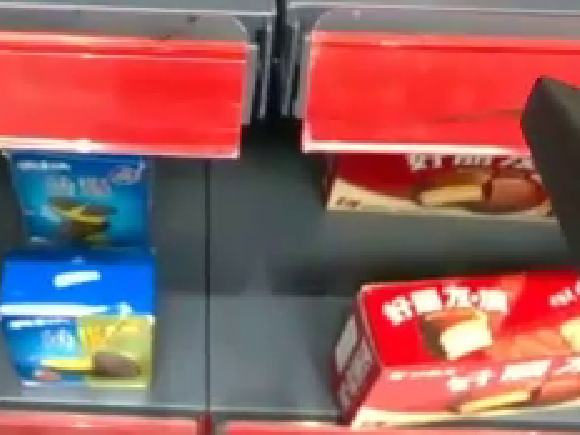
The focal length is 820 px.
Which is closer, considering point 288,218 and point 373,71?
point 373,71

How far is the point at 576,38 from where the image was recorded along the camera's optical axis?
0.896ft

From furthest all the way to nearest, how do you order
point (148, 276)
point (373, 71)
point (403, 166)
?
point (403, 166) → point (148, 276) → point (373, 71)

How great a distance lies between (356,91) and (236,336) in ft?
1.25

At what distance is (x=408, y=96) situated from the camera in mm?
272

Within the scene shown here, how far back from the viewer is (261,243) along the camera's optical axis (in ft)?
2.18

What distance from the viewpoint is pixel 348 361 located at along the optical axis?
22.91 inches

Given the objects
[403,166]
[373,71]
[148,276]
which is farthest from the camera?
[403,166]

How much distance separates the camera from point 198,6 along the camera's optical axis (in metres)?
0.28

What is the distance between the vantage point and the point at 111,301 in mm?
498

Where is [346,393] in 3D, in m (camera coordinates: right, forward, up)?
(0.035, 0.593, -0.120)

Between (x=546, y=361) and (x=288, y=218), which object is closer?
(x=546, y=361)

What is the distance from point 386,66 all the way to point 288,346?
389 millimetres

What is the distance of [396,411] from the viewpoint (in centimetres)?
58.2

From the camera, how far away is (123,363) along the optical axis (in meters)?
0.55

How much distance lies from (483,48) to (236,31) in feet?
0.26

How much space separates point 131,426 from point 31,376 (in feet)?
0.27

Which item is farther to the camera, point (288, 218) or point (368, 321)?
point (288, 218)

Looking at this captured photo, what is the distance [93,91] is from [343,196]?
1.403 feet

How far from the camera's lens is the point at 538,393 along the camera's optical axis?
1.951 ft

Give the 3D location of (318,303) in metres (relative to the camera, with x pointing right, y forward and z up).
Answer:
(0.018, 0.646, -0.064)

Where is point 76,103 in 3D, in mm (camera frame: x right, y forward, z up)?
(-72, 264, 38)

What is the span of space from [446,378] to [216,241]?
209 mm
